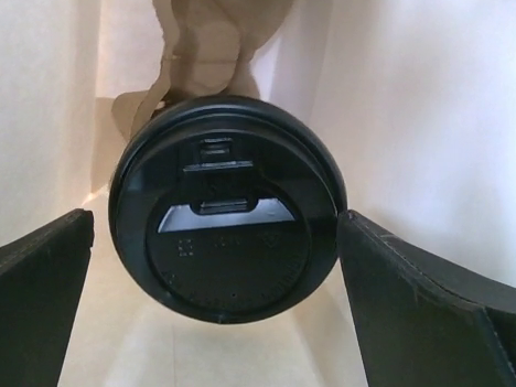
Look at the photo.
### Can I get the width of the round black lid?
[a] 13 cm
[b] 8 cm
[b]

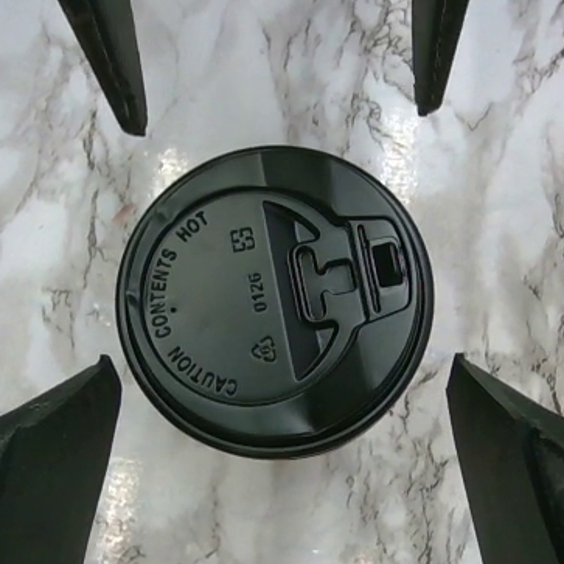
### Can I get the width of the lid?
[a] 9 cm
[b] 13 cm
[a]

